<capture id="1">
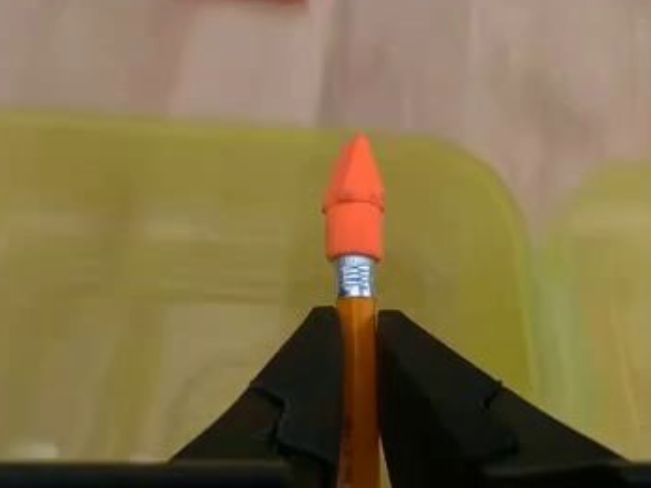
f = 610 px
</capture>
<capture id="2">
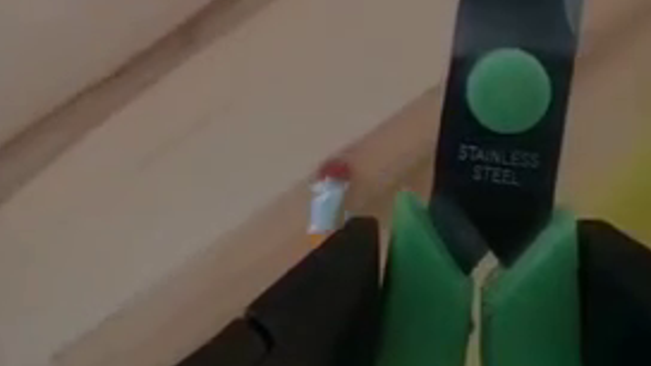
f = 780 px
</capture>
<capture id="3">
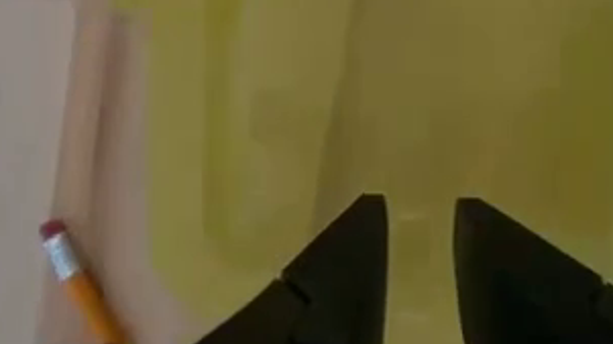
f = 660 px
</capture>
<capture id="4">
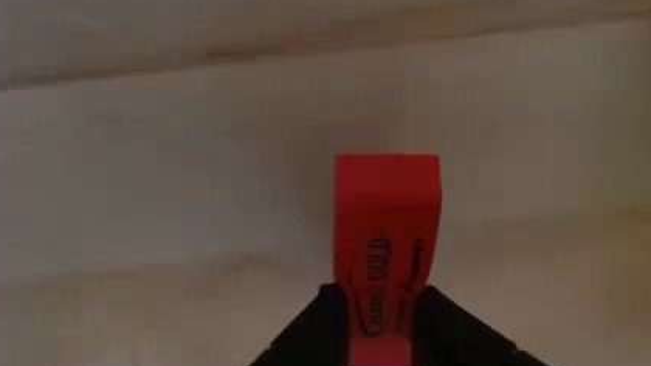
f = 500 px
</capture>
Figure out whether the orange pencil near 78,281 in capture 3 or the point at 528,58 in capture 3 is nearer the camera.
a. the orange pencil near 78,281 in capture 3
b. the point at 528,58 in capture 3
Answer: b
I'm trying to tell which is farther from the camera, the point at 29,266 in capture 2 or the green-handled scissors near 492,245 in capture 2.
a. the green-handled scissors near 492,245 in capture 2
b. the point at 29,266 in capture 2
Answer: b
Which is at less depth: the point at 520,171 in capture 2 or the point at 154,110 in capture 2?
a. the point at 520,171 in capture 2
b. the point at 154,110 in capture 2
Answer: a
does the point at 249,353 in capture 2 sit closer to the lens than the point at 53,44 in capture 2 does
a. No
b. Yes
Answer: b
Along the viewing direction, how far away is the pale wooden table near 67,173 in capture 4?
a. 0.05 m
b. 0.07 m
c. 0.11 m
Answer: c
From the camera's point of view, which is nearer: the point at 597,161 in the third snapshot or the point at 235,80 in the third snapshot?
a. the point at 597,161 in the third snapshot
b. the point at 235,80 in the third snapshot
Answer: a
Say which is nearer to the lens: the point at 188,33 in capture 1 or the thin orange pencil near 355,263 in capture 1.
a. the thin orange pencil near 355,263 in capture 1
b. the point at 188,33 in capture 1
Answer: a
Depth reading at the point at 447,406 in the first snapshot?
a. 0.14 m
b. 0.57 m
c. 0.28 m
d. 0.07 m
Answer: d
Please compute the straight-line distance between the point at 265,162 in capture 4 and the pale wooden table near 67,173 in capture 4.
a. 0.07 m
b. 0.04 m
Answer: b
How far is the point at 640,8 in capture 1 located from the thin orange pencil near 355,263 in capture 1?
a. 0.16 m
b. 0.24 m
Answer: a
